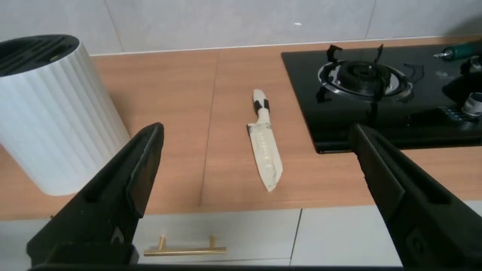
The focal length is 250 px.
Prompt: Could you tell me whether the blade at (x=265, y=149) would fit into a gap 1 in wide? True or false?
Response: false

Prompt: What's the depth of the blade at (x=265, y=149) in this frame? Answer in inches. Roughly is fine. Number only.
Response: 16

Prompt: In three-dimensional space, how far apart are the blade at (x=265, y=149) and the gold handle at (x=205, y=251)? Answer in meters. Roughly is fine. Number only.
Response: 0.21

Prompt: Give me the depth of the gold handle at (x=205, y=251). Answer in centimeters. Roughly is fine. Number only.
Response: 43

